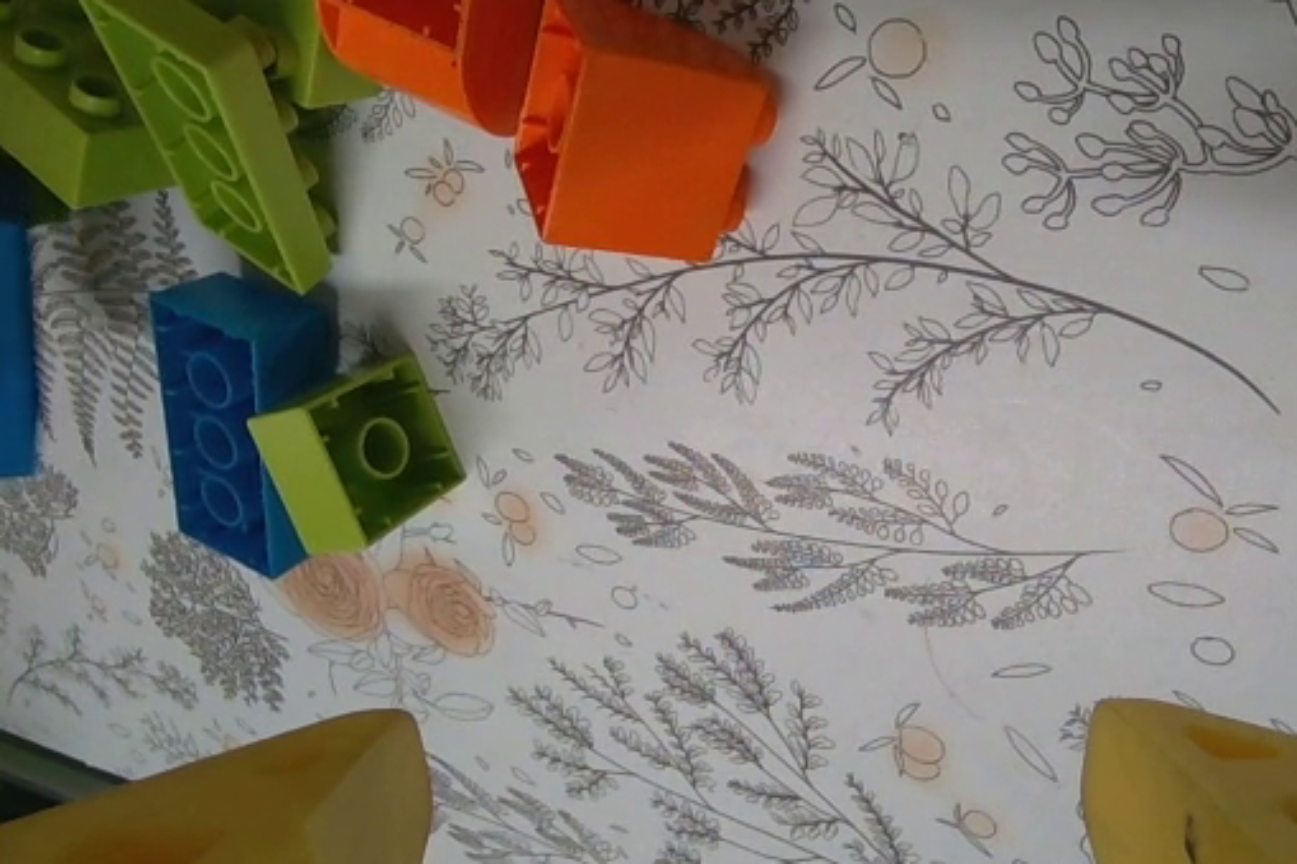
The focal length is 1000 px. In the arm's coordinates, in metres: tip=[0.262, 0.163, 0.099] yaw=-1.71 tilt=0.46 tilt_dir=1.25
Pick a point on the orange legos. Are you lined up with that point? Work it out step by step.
Orange legos: pixel (648, 118)
Where the gripper would land: (978, 414)
Offset right in the image ≈ -0.045 m
Offset up in the image ≈ 0.050 m
Image right, in the arm's axes = (cos(yaw), sin(yaw)) = (cos(-1.71), sin(-1.71)) = (-0.139, -0.990)
Image up, in the arm's axes = (-sin(yaw), cos(yaw)) = (0.990, -0.139)
Move = offset right × image right + offset up × image up = -0.045 × (-0.139, -0.990) + 0.050 × (0.990, -0.139) = (0.056, 0.038) m
Goal = tip + move = (0.262, 0.163) + (0.056, 0.038) = (0.318, 0.201) m
Length of the move = √(0.056² + 0.038²) = 0.068 m
Lined up (within 0.02 m)? 0.068 ≥ 0.02, so no
